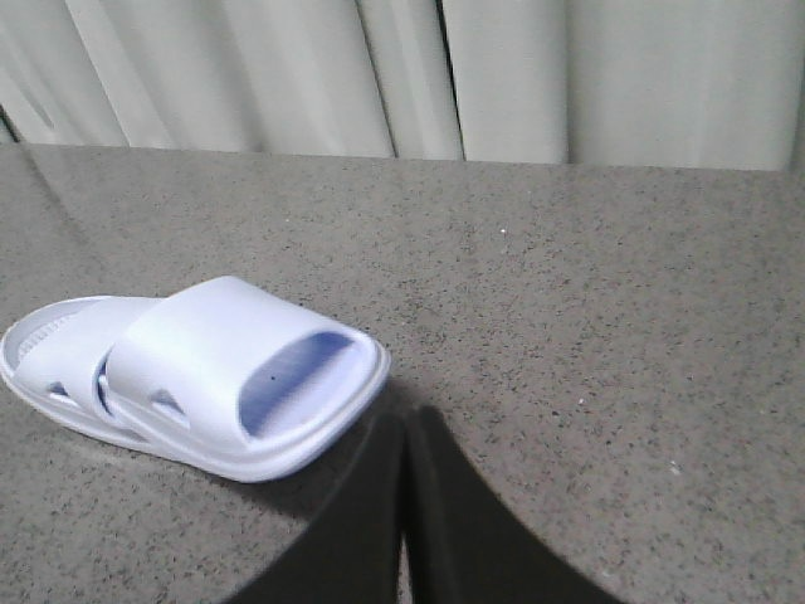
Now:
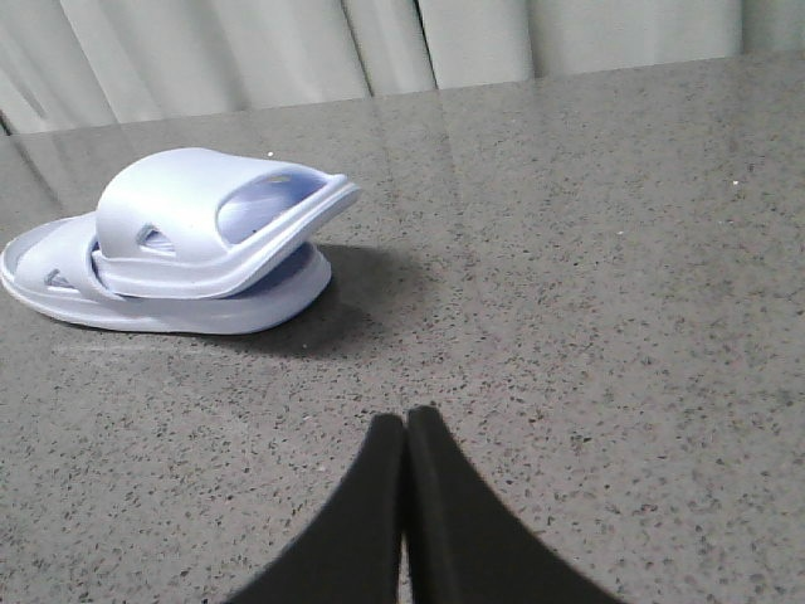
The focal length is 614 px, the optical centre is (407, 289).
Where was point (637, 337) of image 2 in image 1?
[672, 564]
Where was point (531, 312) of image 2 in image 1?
[559, 503]
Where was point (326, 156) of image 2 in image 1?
[345, 234]
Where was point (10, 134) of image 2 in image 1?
[17, 140]
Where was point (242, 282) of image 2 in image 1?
[258, 479]
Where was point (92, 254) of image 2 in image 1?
[99, 380]
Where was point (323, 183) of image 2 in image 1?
[354, 341]
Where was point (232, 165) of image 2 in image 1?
[254, 319]
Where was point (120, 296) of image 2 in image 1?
[125, 428]
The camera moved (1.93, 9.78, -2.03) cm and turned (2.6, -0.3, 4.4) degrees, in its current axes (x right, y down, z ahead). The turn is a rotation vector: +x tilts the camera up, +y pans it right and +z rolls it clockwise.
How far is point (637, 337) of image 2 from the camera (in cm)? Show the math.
Same point in image 1: (672, 564)
Lens distortion: small
With the camera's turn undone = (672, 564) rotated by (-2.6, 0.3, -4.4) degrees = (703, 577)
Shift in y = 577 − 337 = 240 px
Pixels from centre = 577 − 289 = 288 px
Depth = (focal length × move down − pixels from centre × move ahead) ÷ shift = (614 × 9.78 − 288 × (-2.03)) ÷ 240 = (6004.92 − (-584.64)) ÷ 240 = 6589.56 ÷ 240 = 27.5 cm
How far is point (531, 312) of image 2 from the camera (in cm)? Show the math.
Same point in image 1: (559, 503)
Lens distortion: small
With the camera's turn undone = (559, 503) rotated by (-2.6, 0.3, -4.4) degrees = (582, 522)
Shift in y = 522 − 312 = 210 px
Pixels from centre = 522 − 289 = 233 px
Depth = (focal length × move down − pixels from centre × move ahead) ÷ shift = (614 × 9.78 − 233 × (-2.03)) ÷ 210 = (6004.92 − (-472.99)) ÷ 210 = 6477.91 ÷ 210 = 30.8 cm
